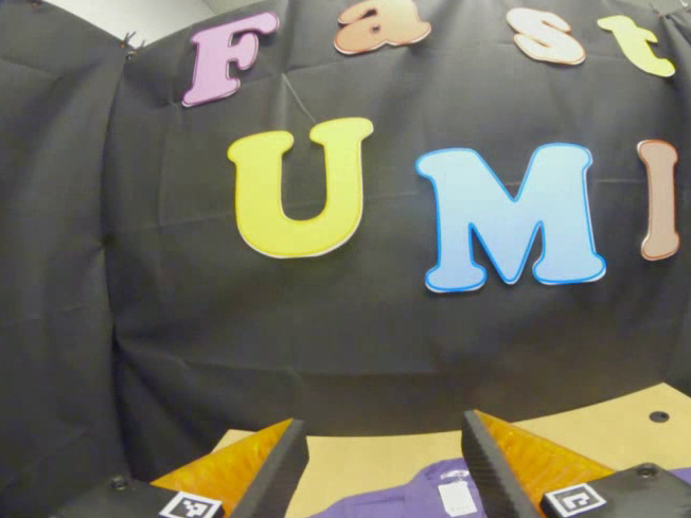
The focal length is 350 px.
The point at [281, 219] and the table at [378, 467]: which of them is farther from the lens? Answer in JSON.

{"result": "point at [281, 219]"}

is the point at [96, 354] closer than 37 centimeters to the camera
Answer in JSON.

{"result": false}

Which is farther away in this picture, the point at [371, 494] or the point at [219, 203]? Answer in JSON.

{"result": "point at [219, 203]"}

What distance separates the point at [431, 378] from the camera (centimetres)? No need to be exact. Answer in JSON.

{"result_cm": 69}

